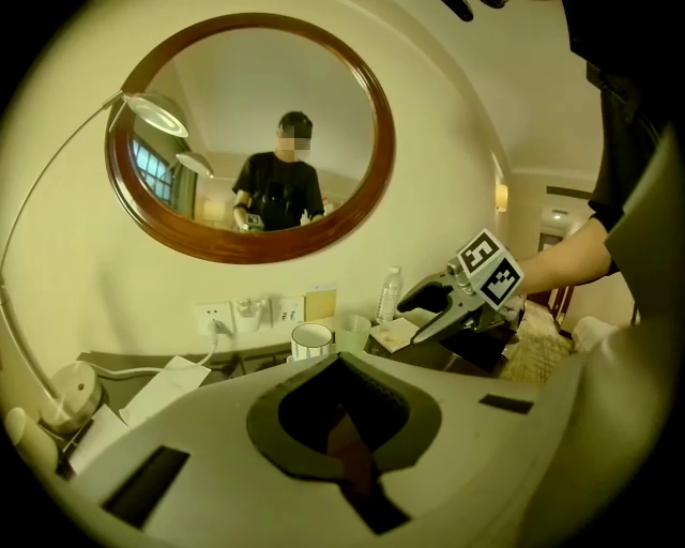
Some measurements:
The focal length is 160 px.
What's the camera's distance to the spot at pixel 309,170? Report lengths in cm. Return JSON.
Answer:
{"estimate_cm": 36.2}
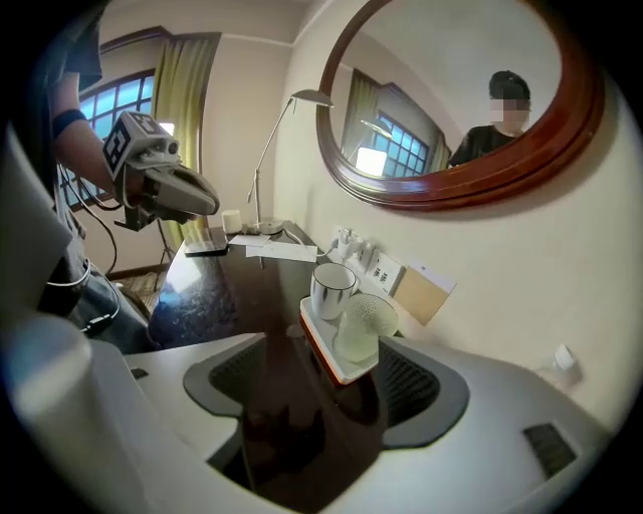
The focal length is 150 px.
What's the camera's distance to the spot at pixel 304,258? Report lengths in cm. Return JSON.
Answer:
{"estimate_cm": 54.2}
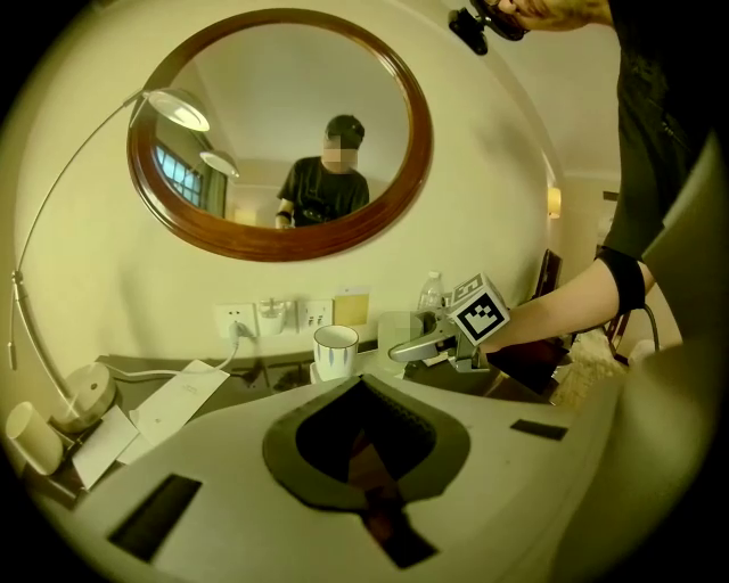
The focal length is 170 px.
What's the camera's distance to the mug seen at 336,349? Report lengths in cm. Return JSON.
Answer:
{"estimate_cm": 25.9}
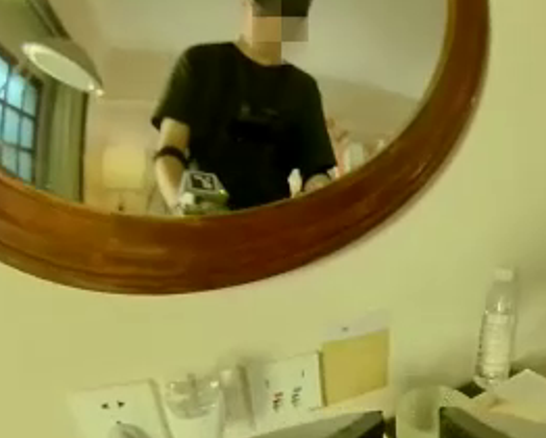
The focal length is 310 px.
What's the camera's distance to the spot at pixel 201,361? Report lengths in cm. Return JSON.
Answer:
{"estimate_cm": 34.4}
